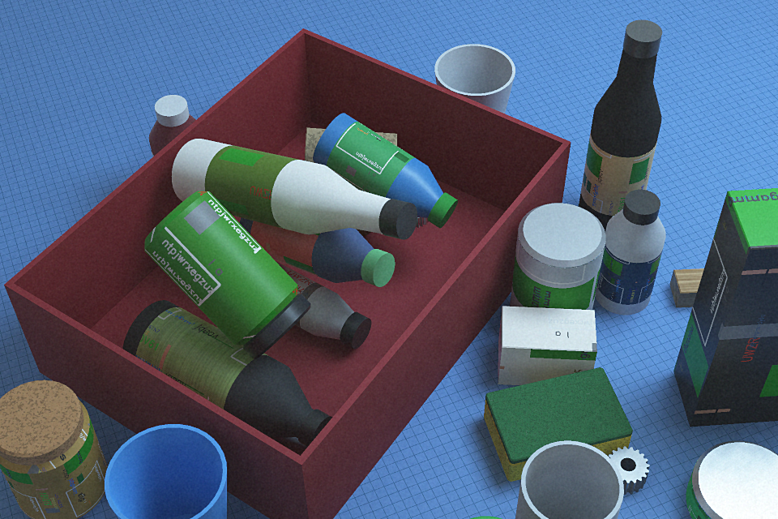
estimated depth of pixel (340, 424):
83.6 cm.
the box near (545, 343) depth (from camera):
95.6 cm.
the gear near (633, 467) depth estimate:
92.8 cm.
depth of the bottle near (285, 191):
93.8 cm.
